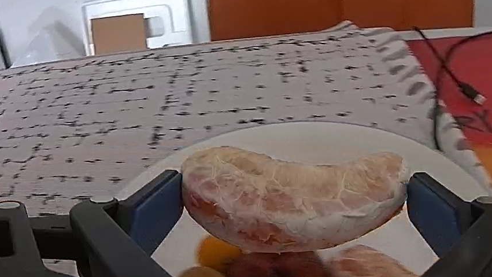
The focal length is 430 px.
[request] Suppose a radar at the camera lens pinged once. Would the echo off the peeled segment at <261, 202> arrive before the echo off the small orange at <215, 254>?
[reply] Yes.
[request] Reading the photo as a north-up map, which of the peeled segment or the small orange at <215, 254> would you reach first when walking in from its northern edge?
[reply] The peeled segment.
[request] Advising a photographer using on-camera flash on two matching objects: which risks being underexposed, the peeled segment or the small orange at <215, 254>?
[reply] The small orange.
